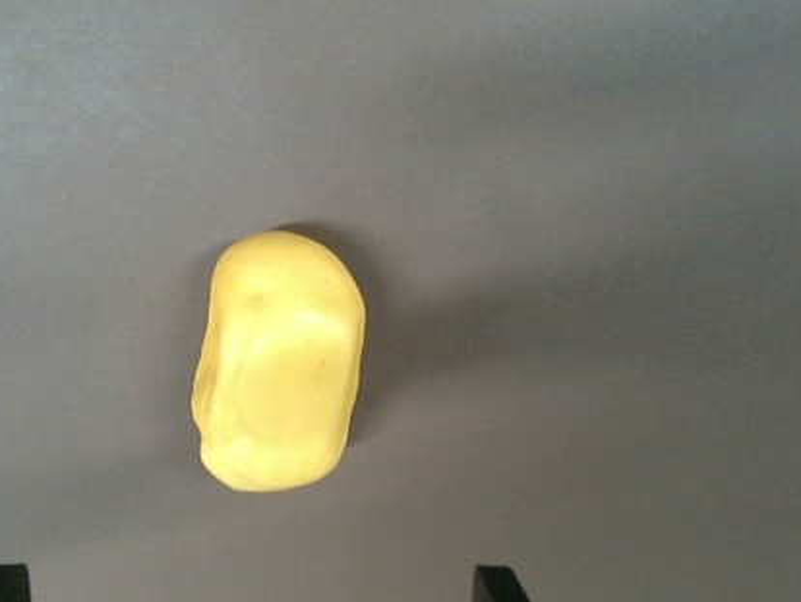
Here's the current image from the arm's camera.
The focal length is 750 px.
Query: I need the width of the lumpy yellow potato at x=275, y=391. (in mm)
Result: Roughly 60 mm.
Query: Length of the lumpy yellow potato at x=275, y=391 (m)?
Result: Approximately 0.095 m.
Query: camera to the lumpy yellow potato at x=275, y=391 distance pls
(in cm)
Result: Estimated at 26.8 cm.
